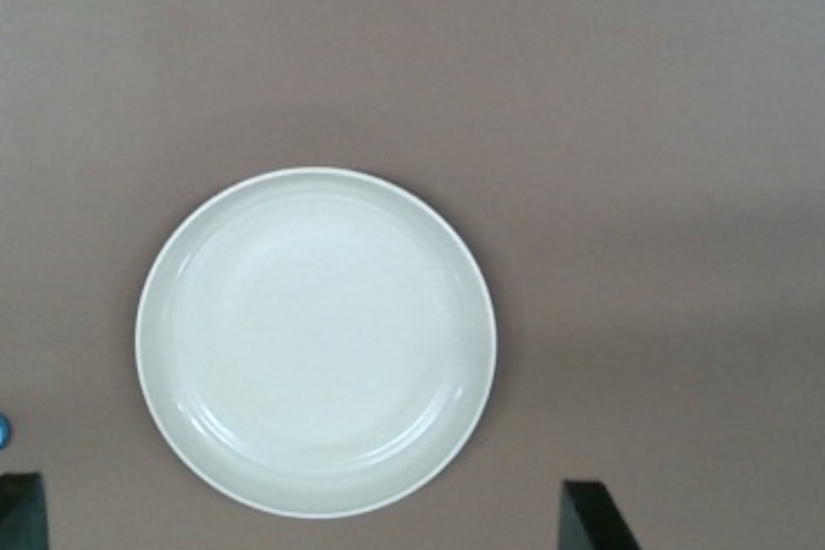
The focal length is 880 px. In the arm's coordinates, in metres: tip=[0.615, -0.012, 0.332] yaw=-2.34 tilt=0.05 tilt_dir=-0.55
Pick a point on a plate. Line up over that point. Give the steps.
Plate: pixel (321, 341)
Where the gripper would land: (350, 246)
Offset right in the image ≈ -0.018 m
Offset up in the image ≈ -0.055 m
Image right, in the arm's axes = (cos(yaw), sin(yaw)) = (cos(-2.34), sin(-2.34)) = (-0.696, -0.718)
Image up, in the arm's axes = (-sin(yaw), cos(yaw)) = (0.718, -0.696)
Move = offset right × image right + offset up × image up = -0.018 × (-0.696, -0.718) + (-0.055) × (0.718, -0.696) = (-0.027, 0.051) m
New position = tip + move = (0.615, -0.012) + (-0.027, 0.051) = (0.588, 0.039) m
Distance to move = √((-0.027)² + 0.051²) = 0.058 m
Lined up before moving (within 0.02 m)? 0.058 ≥ 0.02, so no
